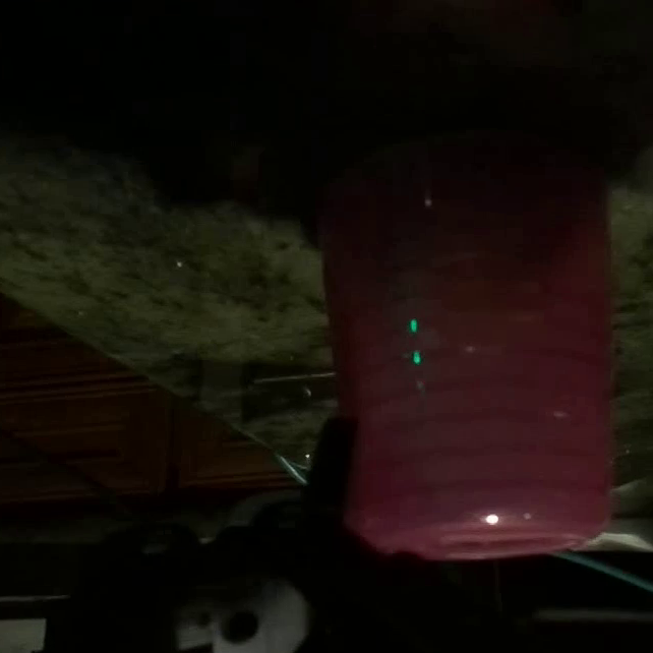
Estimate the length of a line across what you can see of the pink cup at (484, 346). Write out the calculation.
Physical span ≈ 6.2 cm
Endpoints: (335, 356), (609, 338)
Apparent span = √((609 - 335)² + (356 - 338)²) = 275 px
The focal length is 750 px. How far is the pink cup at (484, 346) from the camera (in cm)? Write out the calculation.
Depth = focal length · physical span / apparent span = 750 · 6.2 / 275 = 16.9 cm
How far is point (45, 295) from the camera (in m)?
0.231
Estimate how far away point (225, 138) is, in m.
0.162
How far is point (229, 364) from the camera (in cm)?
29.7
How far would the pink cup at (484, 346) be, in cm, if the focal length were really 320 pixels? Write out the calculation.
Depth = focal length · physical span / apparent span = 320 · 6.2 / 275 = 7.2 cm
